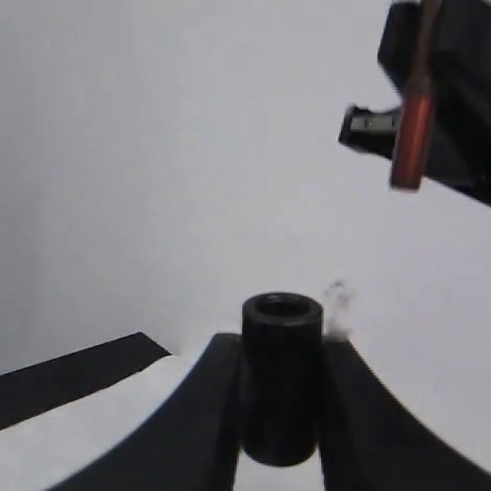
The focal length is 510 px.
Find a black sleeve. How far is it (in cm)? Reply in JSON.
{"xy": [283, 391], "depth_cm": 10.4}
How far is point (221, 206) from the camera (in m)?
0.710
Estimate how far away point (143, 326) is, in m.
0.807
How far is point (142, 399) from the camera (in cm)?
68.2
